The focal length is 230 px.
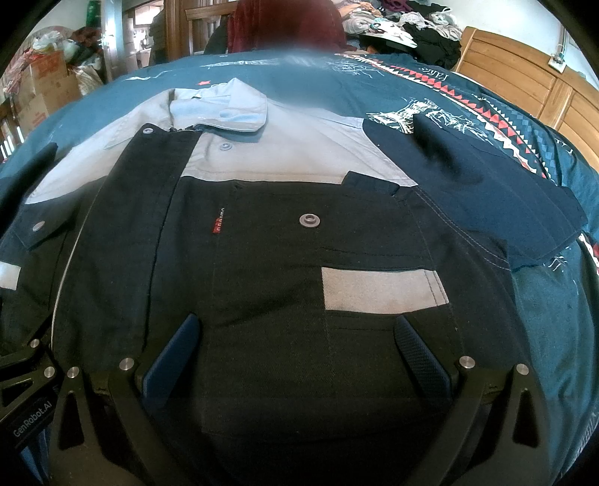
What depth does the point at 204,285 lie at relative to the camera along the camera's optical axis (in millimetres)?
64

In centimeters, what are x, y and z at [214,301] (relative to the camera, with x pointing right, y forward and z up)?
(-2.3, 6.1, -1.5)

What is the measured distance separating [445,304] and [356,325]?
0.04 metres

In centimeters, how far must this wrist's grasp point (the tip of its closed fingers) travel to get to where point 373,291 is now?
7.1

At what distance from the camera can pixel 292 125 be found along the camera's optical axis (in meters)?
0.11

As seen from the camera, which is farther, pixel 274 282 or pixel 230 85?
pixel 230 85

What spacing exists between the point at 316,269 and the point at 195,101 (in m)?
0.14

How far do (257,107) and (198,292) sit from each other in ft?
0.36

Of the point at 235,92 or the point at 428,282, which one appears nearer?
the point at 428,282

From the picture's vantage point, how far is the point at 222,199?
79 mm

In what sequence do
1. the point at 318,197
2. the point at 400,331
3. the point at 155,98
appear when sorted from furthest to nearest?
the point at 155,98
the point at 318,197
the point at 400,331

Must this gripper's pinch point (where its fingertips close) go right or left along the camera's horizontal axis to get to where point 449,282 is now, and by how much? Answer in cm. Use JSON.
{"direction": "right", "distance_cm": 5.4}

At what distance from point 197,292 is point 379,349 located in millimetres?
55

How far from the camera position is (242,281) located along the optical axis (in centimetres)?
6.4

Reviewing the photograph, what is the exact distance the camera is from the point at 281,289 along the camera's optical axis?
64 mm

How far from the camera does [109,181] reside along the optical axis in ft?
0.22

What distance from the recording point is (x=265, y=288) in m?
0.06

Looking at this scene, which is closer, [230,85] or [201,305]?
[201,305]

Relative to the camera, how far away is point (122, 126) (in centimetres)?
9.7

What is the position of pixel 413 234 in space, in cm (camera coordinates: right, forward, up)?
(4.3, 7.6, 0.6)

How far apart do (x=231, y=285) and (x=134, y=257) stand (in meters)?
0.04

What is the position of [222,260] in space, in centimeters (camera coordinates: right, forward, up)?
(-2.2, 6.7, -0.3)

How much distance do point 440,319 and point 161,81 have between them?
24.28 inches

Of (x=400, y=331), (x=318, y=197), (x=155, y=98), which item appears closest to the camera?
(x=400, y=331)

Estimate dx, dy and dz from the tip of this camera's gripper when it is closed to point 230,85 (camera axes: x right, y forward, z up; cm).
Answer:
(-4.9, 0.2, 15.7)

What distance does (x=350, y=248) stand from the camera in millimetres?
72
